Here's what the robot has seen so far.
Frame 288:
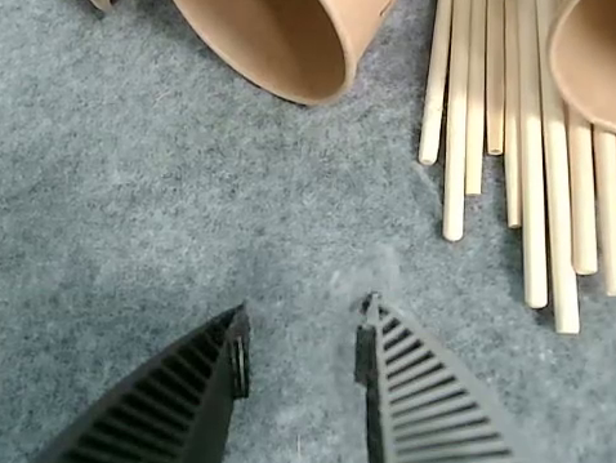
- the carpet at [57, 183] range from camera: 214 mm
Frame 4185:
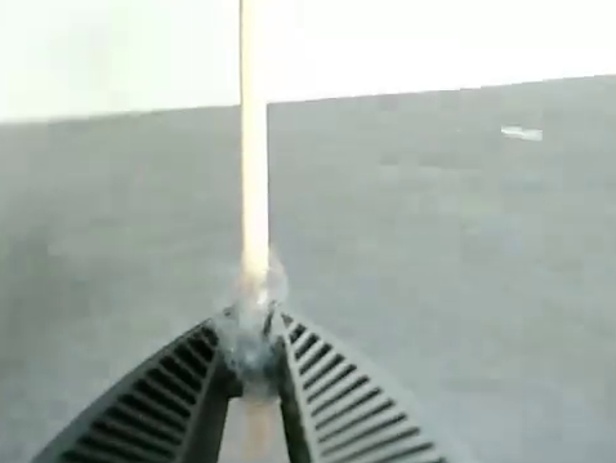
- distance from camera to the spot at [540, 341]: 351 mm
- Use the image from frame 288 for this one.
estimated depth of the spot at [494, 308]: 169 mm
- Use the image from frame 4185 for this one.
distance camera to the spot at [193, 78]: 475 mm
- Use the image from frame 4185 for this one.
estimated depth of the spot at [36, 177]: 456 mm
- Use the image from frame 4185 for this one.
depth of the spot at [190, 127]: 458 mm
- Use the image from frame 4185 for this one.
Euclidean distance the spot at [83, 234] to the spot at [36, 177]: 73 mm
